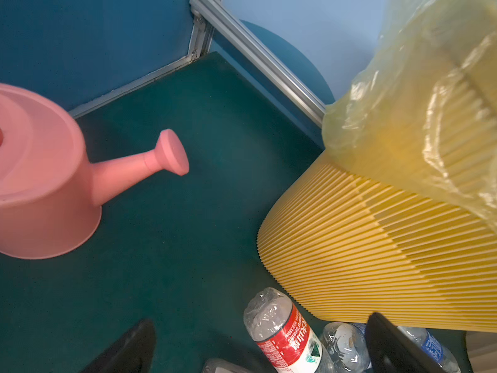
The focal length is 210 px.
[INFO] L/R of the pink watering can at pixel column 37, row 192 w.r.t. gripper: left
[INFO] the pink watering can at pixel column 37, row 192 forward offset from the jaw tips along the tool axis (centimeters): 6.6
